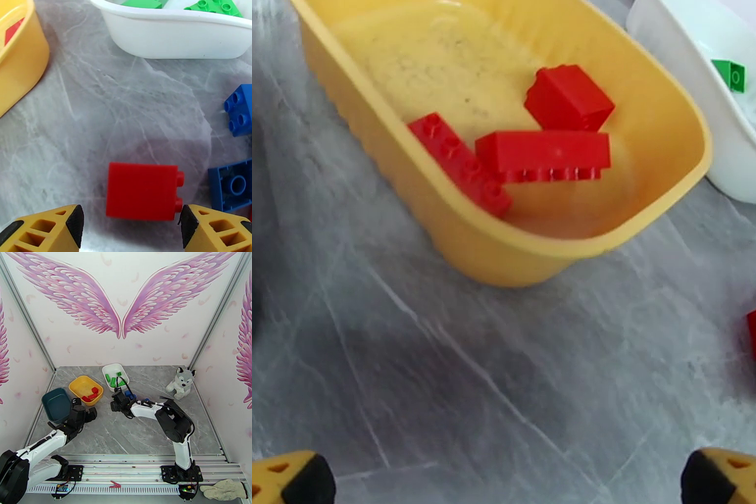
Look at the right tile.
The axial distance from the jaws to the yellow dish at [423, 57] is 0.215 m.
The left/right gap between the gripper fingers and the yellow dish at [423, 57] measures 0.057 m left.
